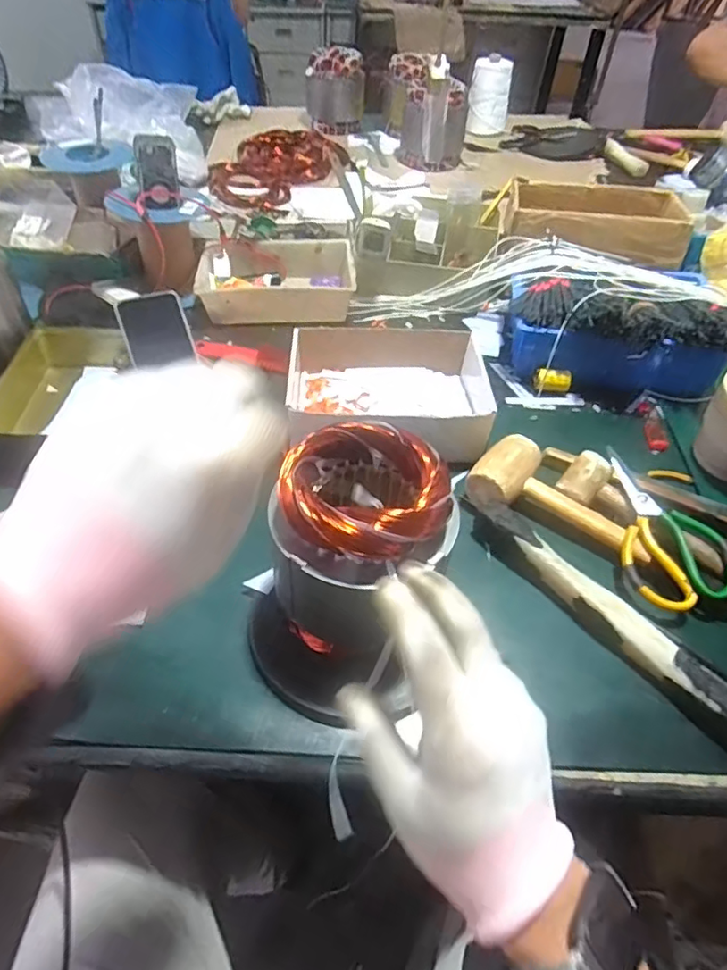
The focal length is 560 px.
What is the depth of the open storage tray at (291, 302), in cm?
92.6
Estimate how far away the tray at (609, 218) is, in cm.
92.6
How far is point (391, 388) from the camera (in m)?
0.688
